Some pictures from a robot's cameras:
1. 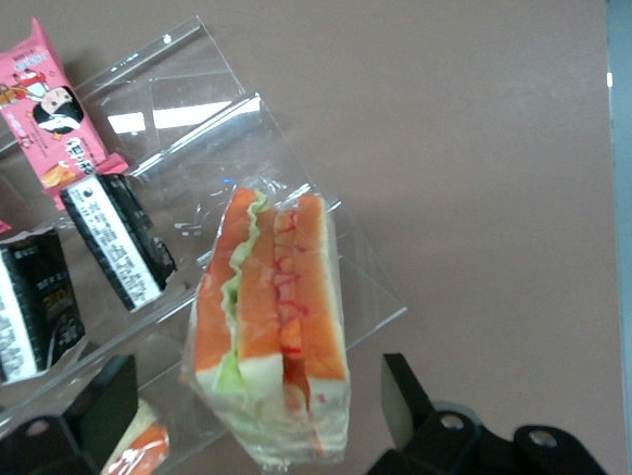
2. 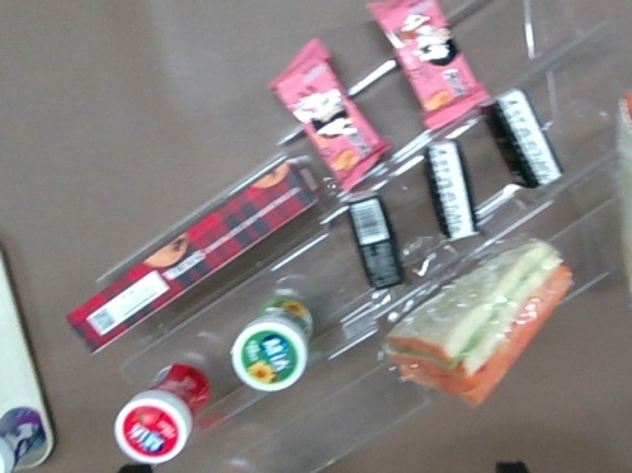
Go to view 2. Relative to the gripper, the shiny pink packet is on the right.
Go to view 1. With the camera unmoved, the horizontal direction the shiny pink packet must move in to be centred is right.
